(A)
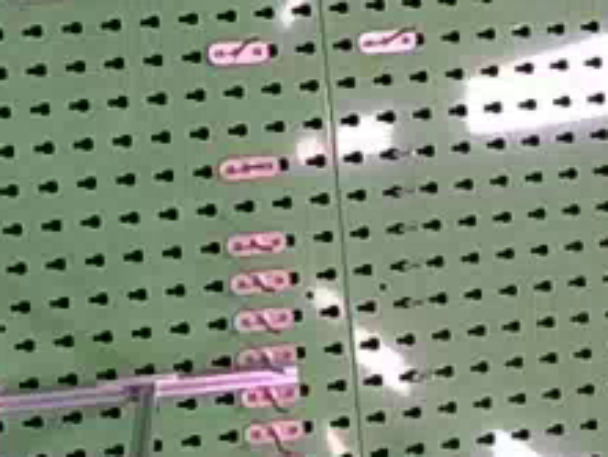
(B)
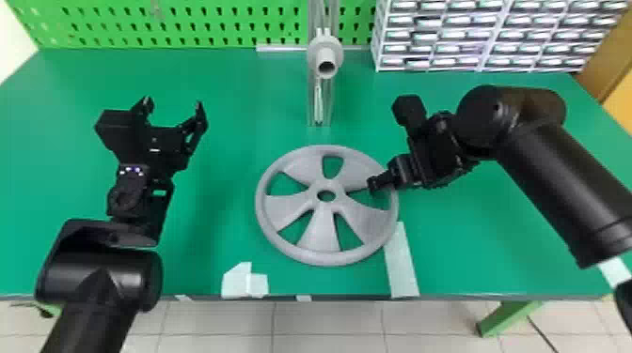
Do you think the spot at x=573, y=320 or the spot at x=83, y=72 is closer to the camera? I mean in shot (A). the spot at x=83, y=72
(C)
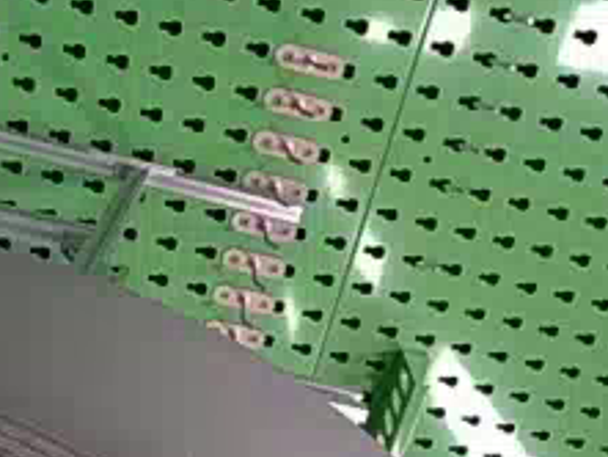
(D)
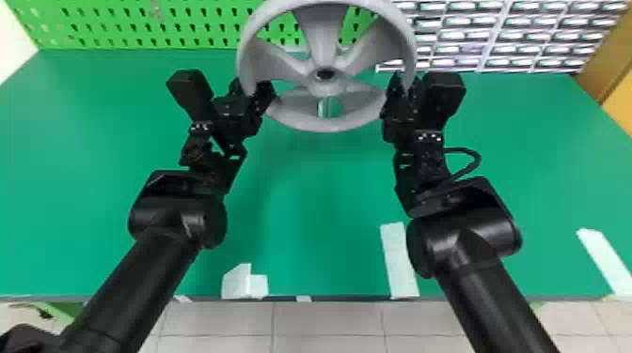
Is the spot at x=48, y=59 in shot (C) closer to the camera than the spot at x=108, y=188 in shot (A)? yep
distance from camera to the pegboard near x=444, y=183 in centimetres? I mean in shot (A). 82.9cm
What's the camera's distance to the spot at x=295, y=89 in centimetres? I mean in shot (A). 77.5cm
